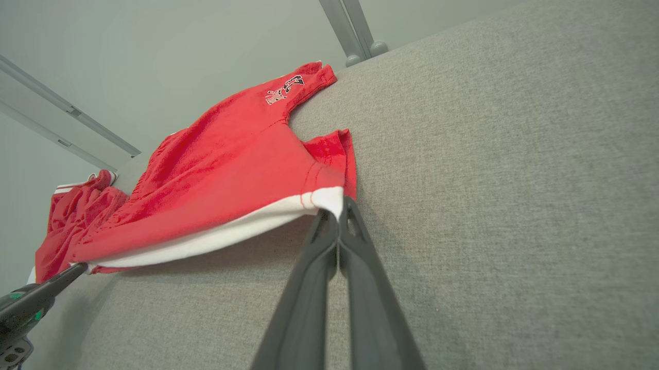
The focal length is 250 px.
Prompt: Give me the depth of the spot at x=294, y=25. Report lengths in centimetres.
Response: 51.3 cm.

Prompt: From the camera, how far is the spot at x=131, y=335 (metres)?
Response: 0.201 m.

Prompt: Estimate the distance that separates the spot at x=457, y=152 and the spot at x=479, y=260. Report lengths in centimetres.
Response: 6.6 cm.

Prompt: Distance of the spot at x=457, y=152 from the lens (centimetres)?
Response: 15.2 cm.

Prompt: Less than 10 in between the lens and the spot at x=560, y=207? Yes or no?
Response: Yes.

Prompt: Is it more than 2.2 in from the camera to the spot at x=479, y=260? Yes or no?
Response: Yes.

